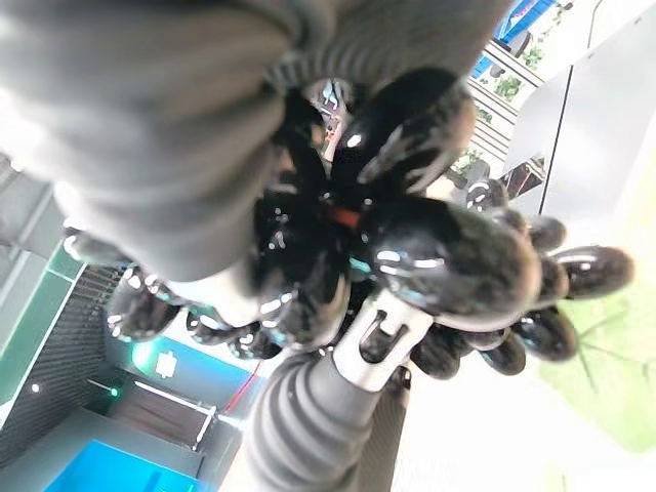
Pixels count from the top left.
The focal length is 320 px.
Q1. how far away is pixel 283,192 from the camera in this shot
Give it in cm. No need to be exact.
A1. 9

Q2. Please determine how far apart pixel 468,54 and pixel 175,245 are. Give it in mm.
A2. 72

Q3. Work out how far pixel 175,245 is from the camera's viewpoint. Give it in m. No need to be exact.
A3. 0.06

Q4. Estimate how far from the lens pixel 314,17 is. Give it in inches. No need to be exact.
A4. 2

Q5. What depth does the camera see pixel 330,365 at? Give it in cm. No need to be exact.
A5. 10

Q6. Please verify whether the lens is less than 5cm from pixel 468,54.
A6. No.

